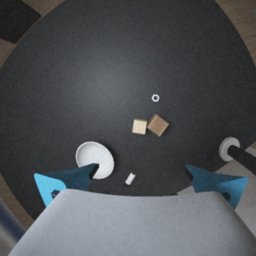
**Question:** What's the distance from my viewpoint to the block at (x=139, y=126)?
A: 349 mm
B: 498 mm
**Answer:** A

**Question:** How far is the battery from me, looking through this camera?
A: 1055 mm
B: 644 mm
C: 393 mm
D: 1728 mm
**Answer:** C

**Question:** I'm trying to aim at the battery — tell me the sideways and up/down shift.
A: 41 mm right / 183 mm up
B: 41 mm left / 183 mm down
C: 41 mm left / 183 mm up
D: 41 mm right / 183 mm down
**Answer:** B

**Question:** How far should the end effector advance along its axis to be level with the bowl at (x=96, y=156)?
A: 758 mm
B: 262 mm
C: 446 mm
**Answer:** B

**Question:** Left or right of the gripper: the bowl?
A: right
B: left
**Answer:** B

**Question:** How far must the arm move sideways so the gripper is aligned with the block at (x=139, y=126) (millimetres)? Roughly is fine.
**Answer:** 6 mm left

